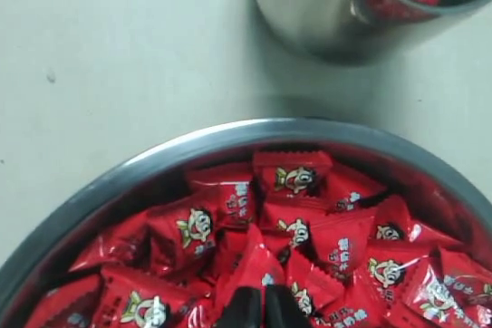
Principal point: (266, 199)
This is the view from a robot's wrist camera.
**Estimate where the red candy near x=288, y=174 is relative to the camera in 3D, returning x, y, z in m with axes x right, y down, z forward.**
(0.008, -0.009, 0.167)

